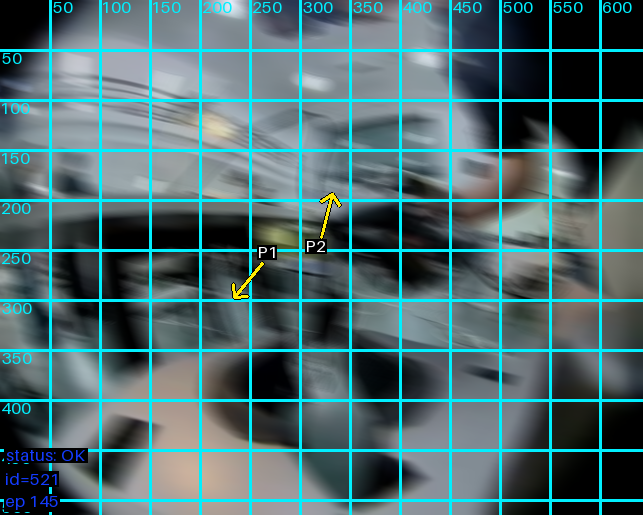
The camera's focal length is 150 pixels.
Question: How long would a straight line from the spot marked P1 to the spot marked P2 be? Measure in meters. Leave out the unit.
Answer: 4.30

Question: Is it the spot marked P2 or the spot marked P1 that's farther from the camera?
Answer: spot marked P2

